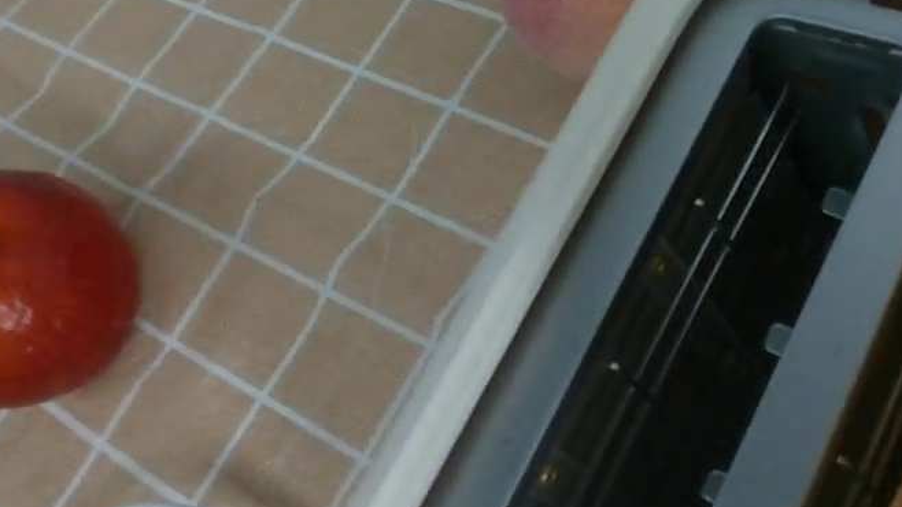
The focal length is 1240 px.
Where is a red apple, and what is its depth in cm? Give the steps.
Position in the image: (6, 292)
Edge pixels: (2, 171), (2, 407)
Size in pixels = 407 - 171 = 236 px
Physical size: about 7.8 cm
Depth = focal length * physical size / size in pixels = 1240 * 7.8 / 236 = 41.0 cm
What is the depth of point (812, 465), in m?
0.170
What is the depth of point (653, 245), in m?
0.200
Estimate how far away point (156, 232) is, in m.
0.479
